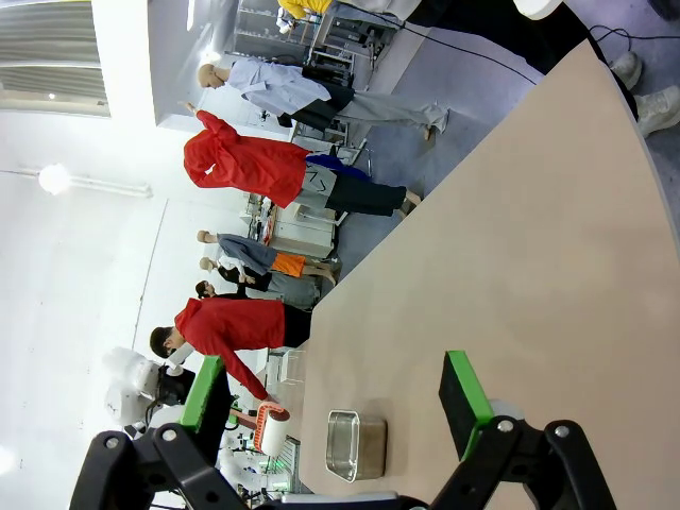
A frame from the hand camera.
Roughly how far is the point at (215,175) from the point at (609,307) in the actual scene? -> Roughly 233.6 centimetres
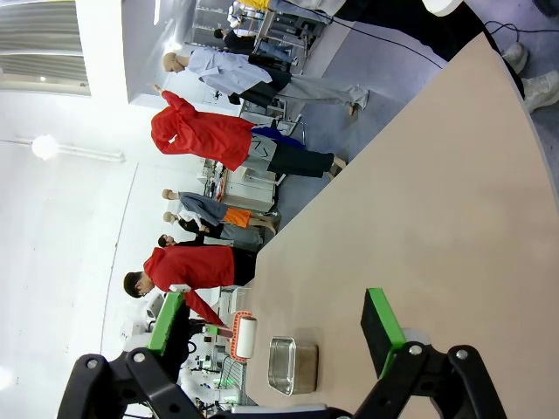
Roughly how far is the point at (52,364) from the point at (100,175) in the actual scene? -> Roughly 328.4 centimetres
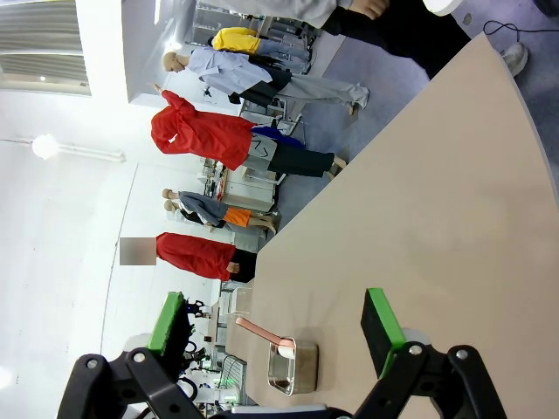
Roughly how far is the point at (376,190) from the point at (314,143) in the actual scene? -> Roughly 298.6 centimetres
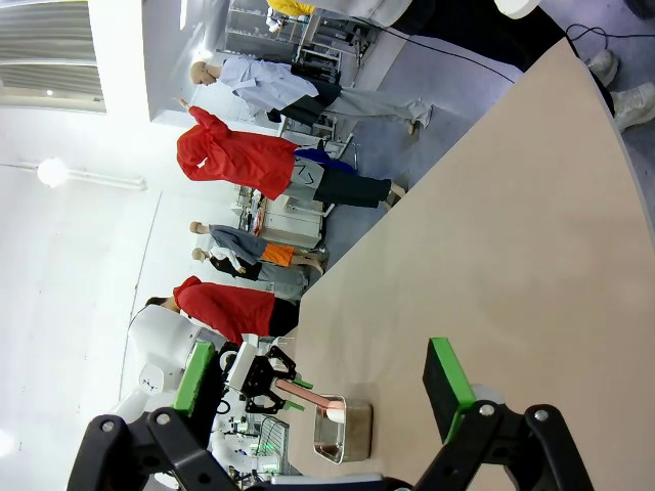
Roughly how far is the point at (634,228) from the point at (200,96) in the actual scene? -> Roughly 454.9 centimetres
